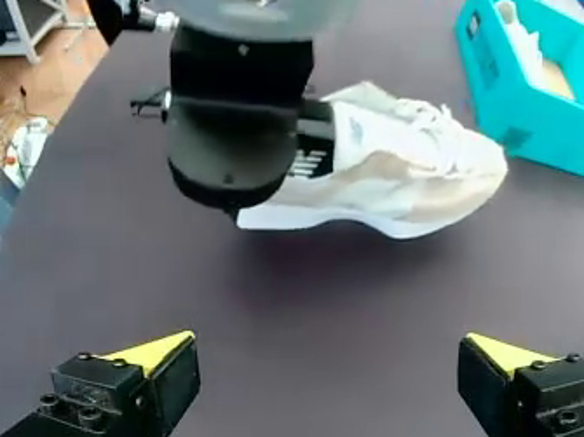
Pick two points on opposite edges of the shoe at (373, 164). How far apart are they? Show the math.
Actual size ≈ 12.5 cm
Endpoints: (370, 225), (378, 88)
Apparent size = √((378 - 370)² + (225 - 88)²) = 137 px
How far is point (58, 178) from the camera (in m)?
0.387
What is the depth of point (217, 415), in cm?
30.1
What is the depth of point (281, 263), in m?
0.391
